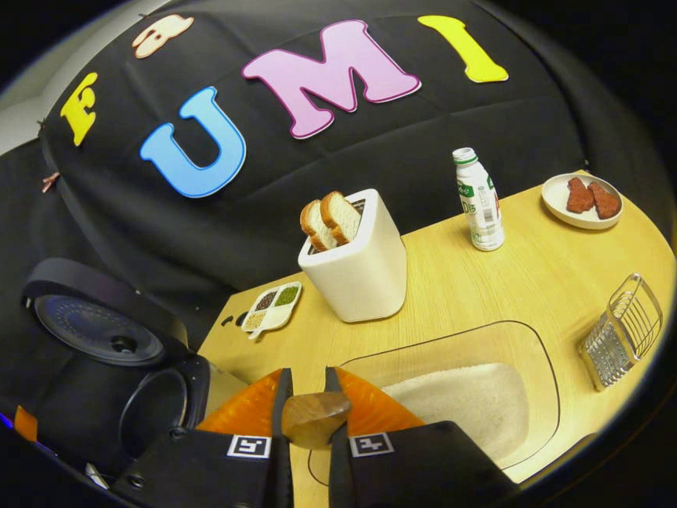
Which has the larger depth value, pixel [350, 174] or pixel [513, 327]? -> Pixel [350, 174]
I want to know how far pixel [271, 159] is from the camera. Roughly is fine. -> 57 cm
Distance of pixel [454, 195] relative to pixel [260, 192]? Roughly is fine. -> 51 cm
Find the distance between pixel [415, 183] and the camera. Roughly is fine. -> 59 cm
